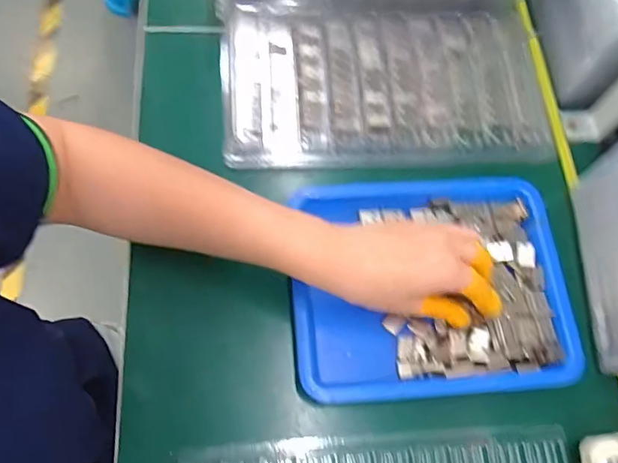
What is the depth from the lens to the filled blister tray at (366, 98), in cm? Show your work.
Edges: (221, 92), (541, 92)
Physical size across the line of sight ~ 29.5 cm
Apparent size = 541 - 221 = 320 px
Focal length ~ 500 px
Distance = focal length * physical size / apparent size = 500 * 29.5 / 320 = 46.1 cm
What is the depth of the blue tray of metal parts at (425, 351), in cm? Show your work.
Edges: (290, 294), (569, 295)
Physical size across the line of sight ~ 22.2 cm
Apparent size = sqrt((569 - 290)**2 + (295 - 294)**2) = 279 px
Distance = focal length * physical size / apparent size = 500 * 22.2 / 279 = 39.8 cm
